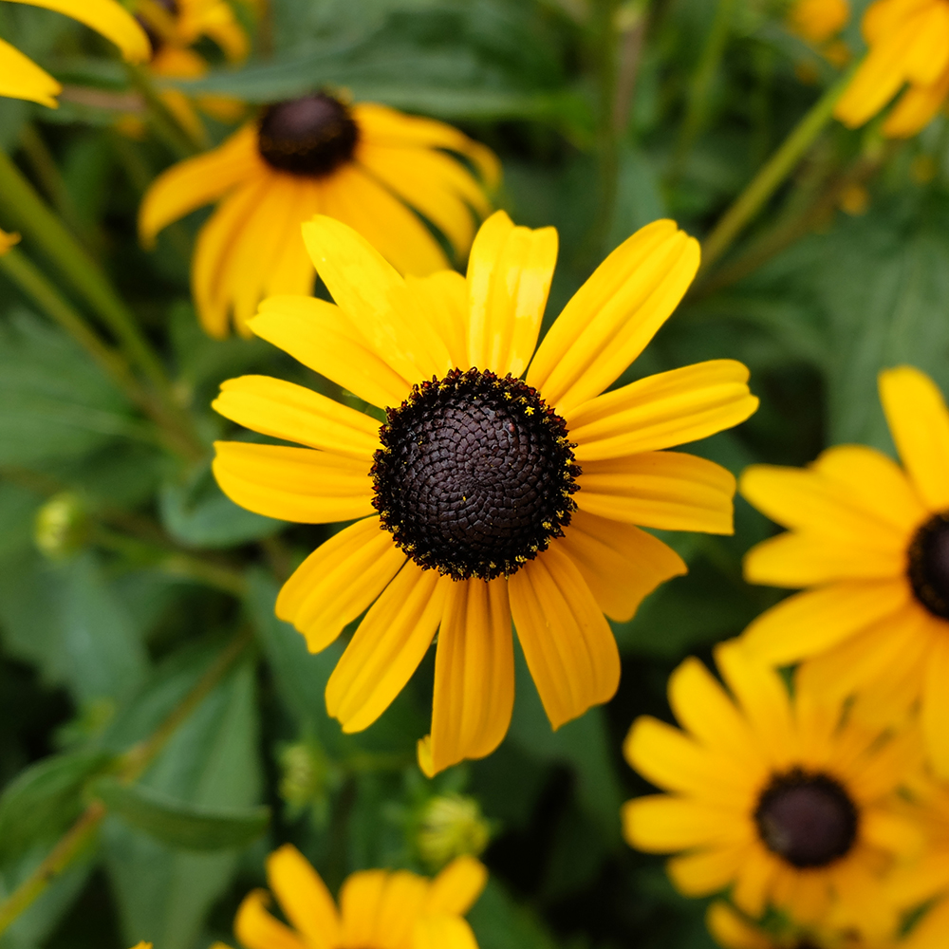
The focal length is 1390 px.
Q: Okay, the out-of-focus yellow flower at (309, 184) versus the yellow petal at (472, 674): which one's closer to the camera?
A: the yellow petal
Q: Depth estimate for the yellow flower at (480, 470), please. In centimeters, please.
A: around 12.3 centimeters
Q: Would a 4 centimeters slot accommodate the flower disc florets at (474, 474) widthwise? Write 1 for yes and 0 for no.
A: 1
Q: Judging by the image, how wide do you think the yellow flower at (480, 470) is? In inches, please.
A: around 1.9 inches
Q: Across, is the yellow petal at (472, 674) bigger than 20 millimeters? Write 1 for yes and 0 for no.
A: 0
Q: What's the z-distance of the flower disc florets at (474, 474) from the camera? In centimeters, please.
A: around 12.3 centimeters
